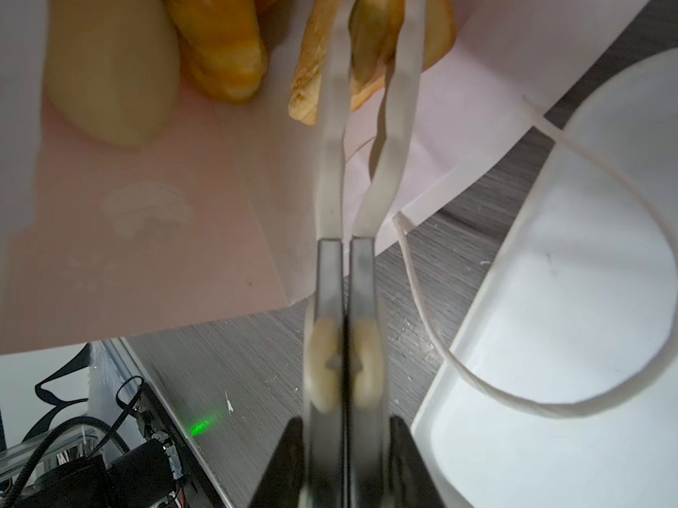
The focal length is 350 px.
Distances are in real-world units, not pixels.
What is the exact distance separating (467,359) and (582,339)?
0.173 ft

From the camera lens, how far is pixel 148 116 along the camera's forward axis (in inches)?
6.94

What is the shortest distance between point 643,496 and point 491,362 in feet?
0.227

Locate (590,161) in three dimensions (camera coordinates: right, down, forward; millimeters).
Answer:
(98, -34, 130)

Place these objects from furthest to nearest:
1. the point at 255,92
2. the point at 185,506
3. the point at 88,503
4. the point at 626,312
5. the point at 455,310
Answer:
1. the point at 185,506
2. the point at 88,503
3. the point at 255,92
4. the point at 455,310
5. the point at 626,312

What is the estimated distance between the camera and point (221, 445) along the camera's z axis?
37.7cm

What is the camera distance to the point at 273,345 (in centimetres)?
29.0

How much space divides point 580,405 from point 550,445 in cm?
2.5

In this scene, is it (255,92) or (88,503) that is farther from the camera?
(88,503)

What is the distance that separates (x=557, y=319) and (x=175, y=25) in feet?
0.730

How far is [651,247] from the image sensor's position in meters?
0.125

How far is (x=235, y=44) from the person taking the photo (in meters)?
0.172

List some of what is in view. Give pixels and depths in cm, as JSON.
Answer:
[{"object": "pale bun", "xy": [109, 59], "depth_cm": 15.4}, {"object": "golden pastry", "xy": [221, 21], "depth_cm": 16.2}]

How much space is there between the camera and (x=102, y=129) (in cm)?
16.8

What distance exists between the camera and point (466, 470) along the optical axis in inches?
7.49

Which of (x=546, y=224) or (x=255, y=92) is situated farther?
(x=255, y=92)

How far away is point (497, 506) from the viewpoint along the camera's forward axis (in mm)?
182

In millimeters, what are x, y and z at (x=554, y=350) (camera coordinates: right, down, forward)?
(95, 39, 152)
